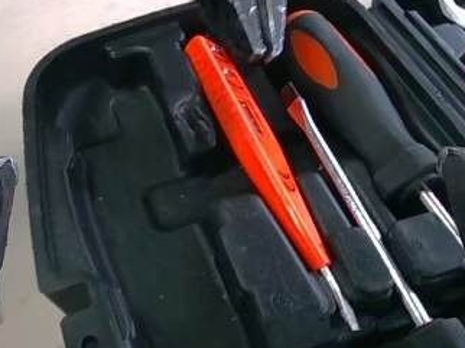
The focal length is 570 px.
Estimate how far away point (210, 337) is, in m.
0.165
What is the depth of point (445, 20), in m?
0.231
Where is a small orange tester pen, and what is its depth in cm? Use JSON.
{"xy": [263, 161], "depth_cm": 19.0}
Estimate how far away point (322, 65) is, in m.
0.210
